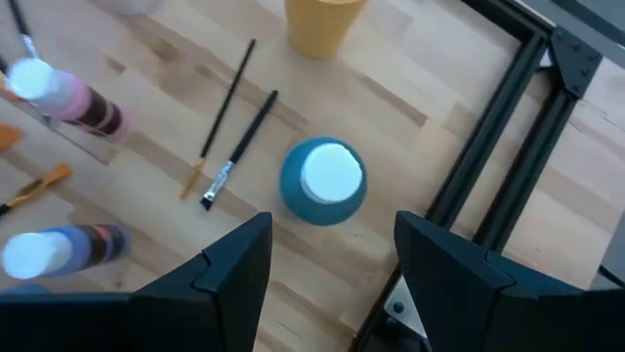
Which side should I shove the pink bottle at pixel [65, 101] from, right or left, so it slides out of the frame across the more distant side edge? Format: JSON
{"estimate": "left"}
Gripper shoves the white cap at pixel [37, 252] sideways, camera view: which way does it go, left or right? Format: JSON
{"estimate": "left"}
